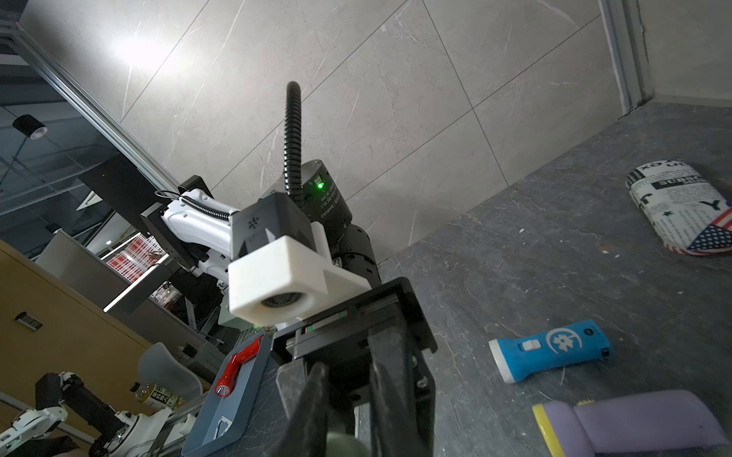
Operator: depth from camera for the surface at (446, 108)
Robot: 59.7 cm
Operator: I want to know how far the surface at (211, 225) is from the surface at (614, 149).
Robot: 69.4 cm
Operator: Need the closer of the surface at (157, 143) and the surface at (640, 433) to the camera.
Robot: the surface at (640, 433)
